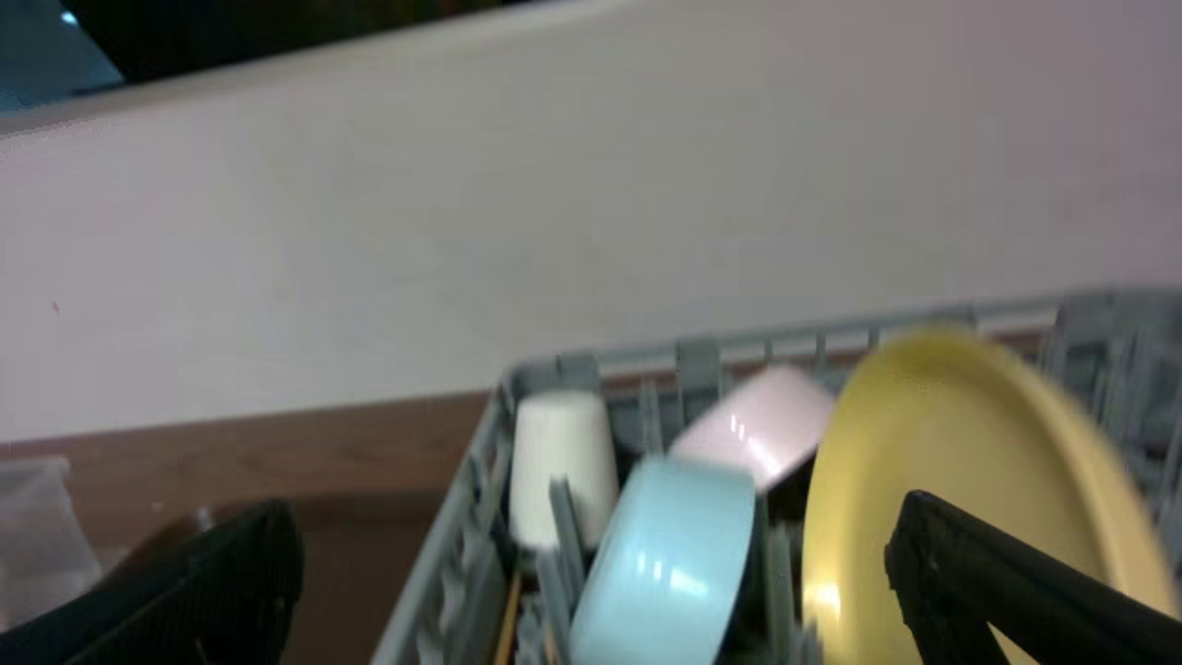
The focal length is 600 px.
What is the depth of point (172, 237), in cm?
64.9
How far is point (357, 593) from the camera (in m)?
0.402
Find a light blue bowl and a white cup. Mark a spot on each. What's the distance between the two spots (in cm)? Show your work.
Light blue bowl: at (654, 610), depth ≈ 22.4 cm
White cup: at (564, 431), depth ≈ 35.8 cm
Offset across the image ≈ 5.9 cm
Depth offset = 35.8 - 22.4 = 13.4 cm
Total distance = √(offset across the image² + depth offset²) = √(5.9² + 13.4²) = 14.6 cm
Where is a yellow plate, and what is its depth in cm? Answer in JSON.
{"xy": [953, 425], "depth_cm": 22.3}
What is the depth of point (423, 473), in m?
0.532
